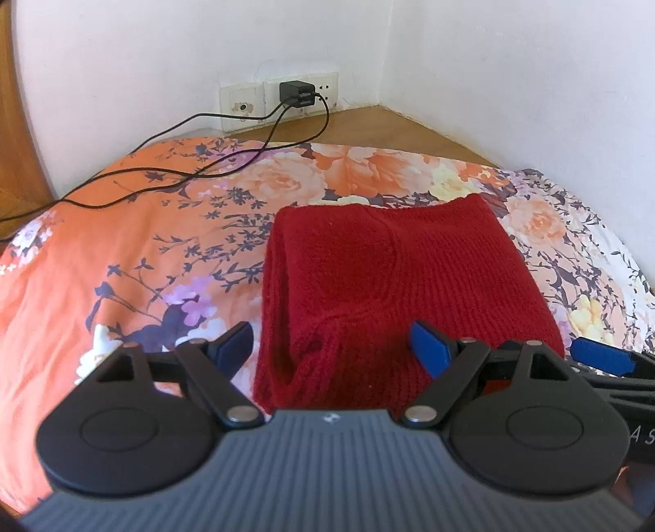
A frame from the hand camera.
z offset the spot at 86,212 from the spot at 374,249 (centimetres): 10.3
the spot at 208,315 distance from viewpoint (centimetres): 25.4
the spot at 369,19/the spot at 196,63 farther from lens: spot at 369,19
